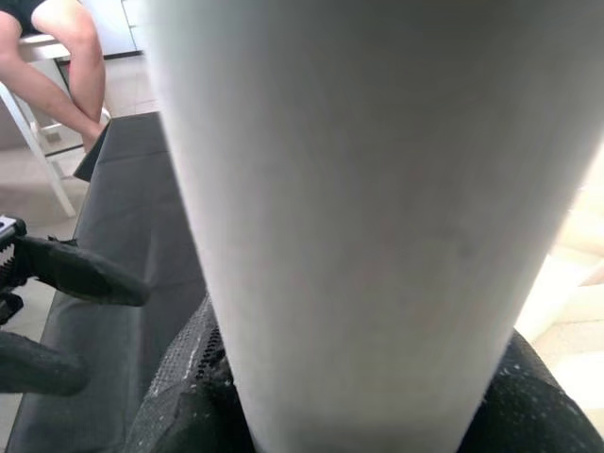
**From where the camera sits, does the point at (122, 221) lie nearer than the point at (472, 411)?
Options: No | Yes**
No

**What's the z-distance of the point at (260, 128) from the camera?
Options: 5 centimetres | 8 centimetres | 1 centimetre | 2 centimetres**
5 centimetres

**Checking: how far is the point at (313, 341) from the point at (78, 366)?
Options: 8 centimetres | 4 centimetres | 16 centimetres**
16 centimetres

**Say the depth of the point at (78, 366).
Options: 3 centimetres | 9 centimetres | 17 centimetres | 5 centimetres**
17 centimetres

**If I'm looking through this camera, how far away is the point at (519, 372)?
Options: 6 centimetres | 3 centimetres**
6 centimetres

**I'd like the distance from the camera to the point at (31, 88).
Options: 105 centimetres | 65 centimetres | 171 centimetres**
105 centimetres

